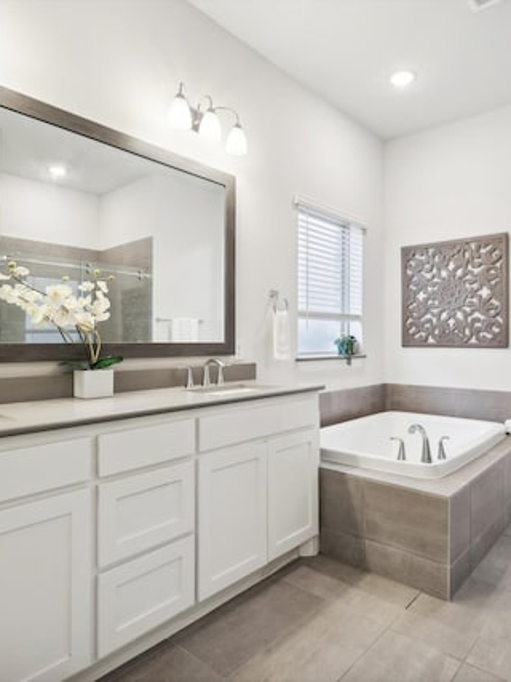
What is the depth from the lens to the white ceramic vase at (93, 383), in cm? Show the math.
Edges: (73, 383), (114, 383)
Actual size across the line of sight ≈ 16.9 cm
Size in the image = 114 - 73 = 41 px
Focal length ≈ 460 px
Distance = focal length · actual size / size in the image = 460 · 16.9 / 41 = 189.6 cm
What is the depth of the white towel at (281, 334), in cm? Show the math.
Edges: (279, 309), (282, 360)
Actual size across the line of sight ≈ 31.3 cm
Size in the image = √((282 - 279)² + (360 - 309)²) = 51 px
Distance = focal length · actual size / size in the image = 460 · 31.3 / 51 = 282.3 cm
